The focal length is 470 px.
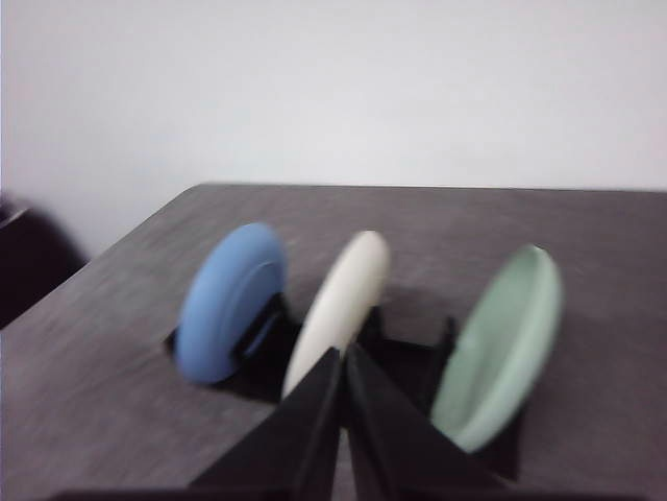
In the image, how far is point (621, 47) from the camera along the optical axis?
0.593 m

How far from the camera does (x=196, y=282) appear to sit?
18.54 inches

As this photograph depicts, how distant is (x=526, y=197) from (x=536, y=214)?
0.159 feet

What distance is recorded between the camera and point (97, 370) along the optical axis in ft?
2.242

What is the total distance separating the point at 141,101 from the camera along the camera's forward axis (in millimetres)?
1032

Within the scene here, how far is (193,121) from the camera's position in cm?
100.9

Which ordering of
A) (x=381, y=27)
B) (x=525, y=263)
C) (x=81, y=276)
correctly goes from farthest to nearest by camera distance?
(x=81, y=276)
(x=381, y=27)
(x=525, y=263)

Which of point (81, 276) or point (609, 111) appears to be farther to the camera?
point (81, 276)

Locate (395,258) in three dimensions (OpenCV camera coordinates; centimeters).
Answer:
(8.0, 1.4, 71.2)

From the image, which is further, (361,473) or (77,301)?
(77,301)

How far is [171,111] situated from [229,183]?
0.635 feet

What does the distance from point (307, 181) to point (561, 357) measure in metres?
0.628

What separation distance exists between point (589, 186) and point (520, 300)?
362 millimetres

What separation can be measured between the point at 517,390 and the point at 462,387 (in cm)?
15.5

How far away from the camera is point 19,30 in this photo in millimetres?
1038

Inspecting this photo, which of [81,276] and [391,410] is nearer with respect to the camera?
[391,410]

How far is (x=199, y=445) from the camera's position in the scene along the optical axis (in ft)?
1.737

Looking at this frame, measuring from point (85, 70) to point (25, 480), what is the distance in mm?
842

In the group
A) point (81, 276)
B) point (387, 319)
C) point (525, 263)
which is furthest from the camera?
point (81, 276)

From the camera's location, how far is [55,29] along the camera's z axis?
995mm

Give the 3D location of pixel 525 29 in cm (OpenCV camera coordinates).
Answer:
(24.4, -29.2, 63.1)

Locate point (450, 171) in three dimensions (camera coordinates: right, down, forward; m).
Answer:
(0.188, -0.135, 0.822)

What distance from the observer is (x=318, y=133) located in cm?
89.3
